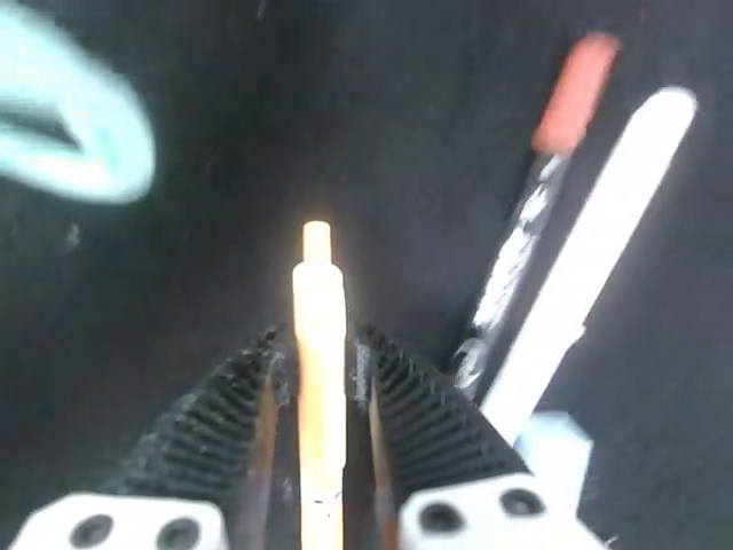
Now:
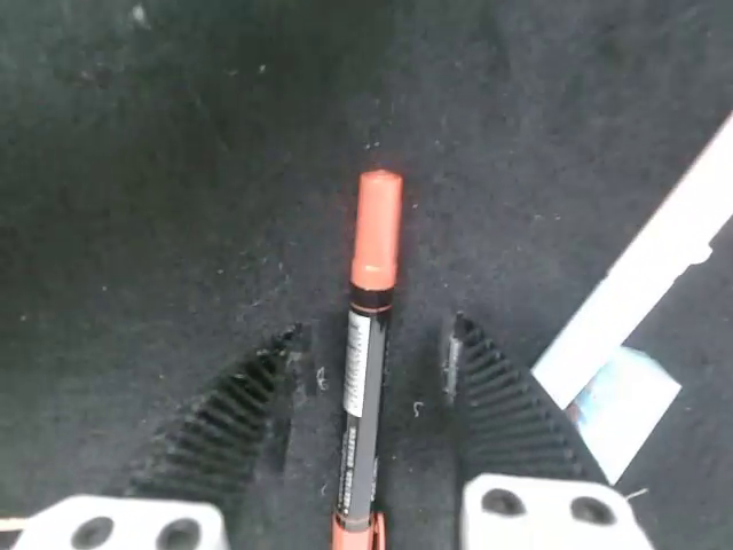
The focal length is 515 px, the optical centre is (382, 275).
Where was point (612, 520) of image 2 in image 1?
on the gripper
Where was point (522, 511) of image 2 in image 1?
on the gripper
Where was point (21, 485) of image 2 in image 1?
out of view
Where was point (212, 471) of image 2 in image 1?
on the gripper
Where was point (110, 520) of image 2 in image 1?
on the gripper
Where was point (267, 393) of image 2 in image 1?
on the gripper
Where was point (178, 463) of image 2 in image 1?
on the gripper
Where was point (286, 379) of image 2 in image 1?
on the gripper
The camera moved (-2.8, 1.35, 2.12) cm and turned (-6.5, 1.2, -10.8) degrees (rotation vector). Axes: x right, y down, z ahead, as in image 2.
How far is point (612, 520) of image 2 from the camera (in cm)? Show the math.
In image 1: it moves with the camera, so can't triangulate
Depth ≈ 7.5 cm
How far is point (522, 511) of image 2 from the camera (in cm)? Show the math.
In image 1: it moves with the camera, so can't triangulate
Depth ≈ 7.6 cm
